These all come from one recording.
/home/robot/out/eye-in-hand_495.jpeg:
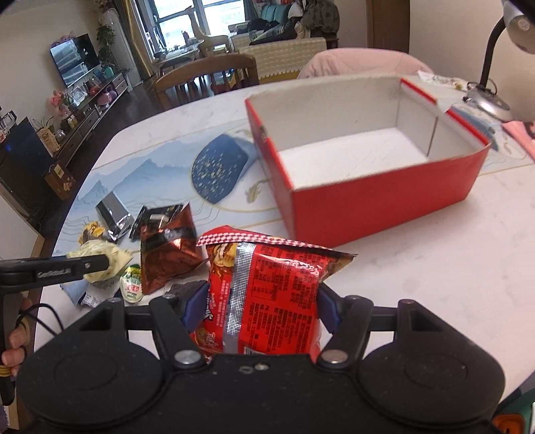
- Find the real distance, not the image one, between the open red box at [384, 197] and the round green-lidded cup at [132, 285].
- Approximately 304mm
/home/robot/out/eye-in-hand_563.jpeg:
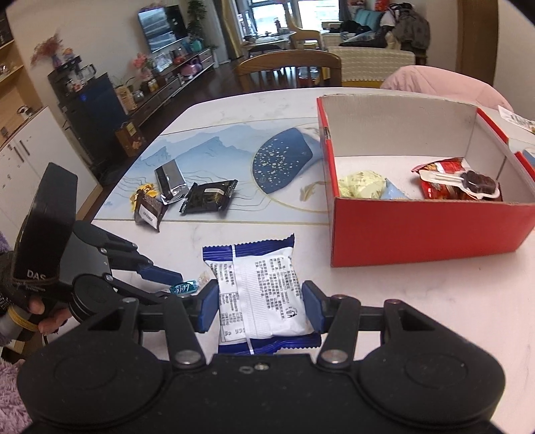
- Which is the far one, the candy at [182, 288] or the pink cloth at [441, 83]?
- The pink cloth
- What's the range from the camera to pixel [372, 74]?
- Approximately 1523mm
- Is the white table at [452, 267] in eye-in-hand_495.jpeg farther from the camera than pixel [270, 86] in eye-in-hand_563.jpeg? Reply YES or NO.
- NO
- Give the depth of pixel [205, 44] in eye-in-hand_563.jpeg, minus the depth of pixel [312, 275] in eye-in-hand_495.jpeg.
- 3391mm
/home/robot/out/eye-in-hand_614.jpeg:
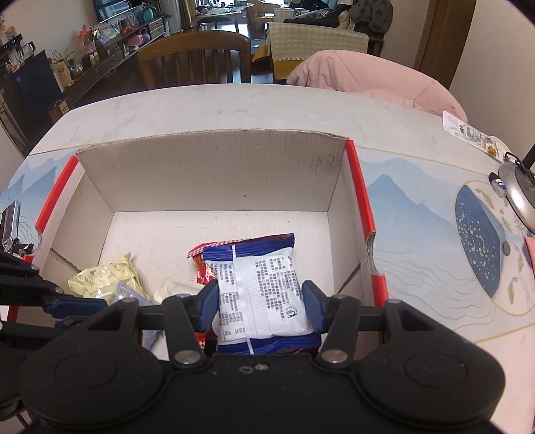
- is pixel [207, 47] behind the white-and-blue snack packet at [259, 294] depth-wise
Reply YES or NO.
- YES
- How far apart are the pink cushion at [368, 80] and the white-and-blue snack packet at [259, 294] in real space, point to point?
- Approximately 620mm
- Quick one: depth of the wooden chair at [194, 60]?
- Approximately 790mm
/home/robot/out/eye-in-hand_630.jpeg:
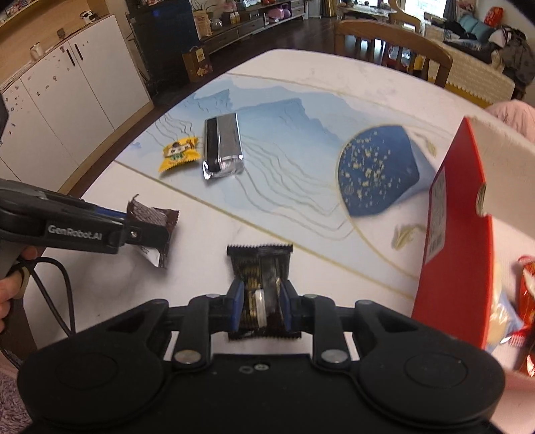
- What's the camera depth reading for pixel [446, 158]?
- Approximately 201mm
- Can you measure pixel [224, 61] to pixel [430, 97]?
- Approximately 2449mm
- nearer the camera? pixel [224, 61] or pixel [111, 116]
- Pixel [111, 116]
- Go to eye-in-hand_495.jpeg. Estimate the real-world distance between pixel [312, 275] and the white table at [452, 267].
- Approximately 233mm
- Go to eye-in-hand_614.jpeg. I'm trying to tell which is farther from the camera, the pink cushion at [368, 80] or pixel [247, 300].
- The pink cushion at [368, 80]
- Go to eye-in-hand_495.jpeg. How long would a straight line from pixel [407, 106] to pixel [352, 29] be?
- Approximately 1962mm
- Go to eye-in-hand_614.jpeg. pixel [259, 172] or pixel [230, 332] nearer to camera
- Pixel [230, 332]
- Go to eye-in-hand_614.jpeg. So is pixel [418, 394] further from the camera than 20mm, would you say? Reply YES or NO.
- YES
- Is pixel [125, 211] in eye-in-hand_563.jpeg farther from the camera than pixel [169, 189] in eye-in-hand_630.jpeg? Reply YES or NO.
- YES
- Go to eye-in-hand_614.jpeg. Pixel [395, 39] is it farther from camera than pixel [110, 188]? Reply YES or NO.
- YES
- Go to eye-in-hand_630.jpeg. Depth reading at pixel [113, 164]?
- Approximately 339mm
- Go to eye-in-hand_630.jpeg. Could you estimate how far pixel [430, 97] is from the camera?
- Approximately 352mm
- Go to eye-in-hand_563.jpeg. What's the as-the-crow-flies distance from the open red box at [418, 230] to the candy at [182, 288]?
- Approximately 253mm
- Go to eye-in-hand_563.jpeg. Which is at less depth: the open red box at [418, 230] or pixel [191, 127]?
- The open red box at [418, 230]
